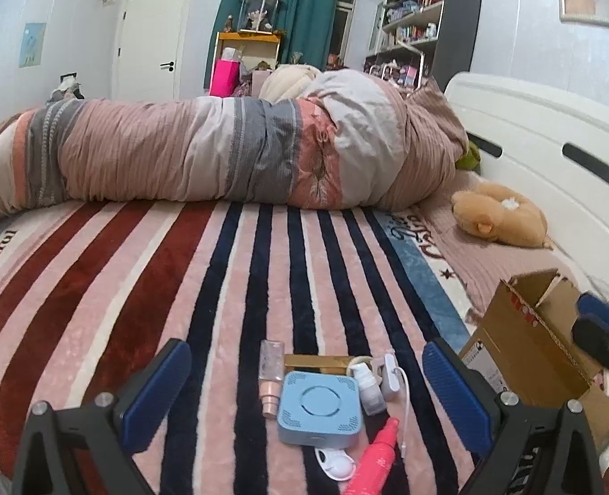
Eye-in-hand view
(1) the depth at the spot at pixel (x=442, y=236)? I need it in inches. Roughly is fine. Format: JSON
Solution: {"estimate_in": 25}
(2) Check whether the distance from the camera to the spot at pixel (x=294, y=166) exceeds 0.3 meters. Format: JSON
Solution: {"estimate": true}
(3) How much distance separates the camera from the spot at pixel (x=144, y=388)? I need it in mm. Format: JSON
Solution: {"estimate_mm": 69}
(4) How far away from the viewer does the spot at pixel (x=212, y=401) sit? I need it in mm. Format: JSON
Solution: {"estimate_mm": 248}
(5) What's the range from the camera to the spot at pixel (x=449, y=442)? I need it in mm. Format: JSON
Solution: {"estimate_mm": 229}
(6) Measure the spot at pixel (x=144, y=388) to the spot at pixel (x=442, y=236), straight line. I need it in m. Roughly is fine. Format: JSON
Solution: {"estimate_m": 0.69}
